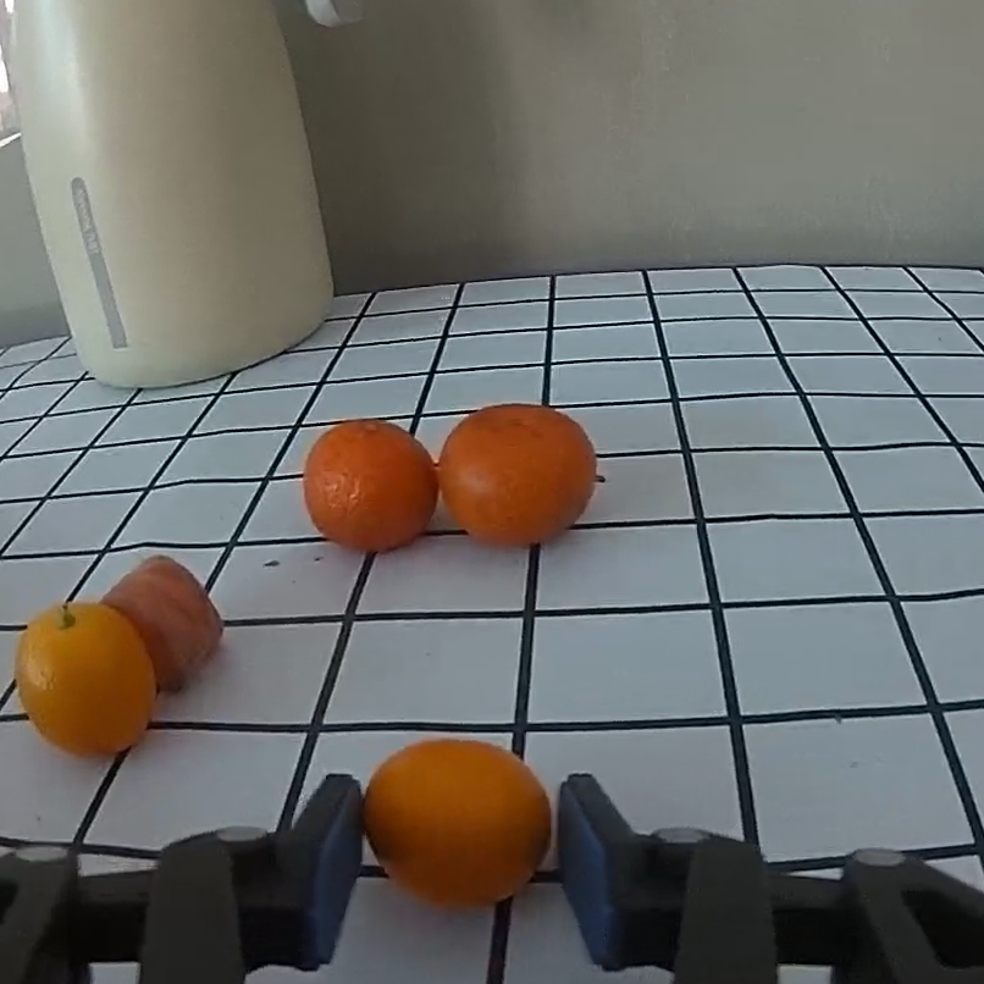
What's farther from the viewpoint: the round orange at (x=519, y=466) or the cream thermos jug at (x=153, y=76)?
cream thermos jug
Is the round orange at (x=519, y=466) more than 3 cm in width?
yes
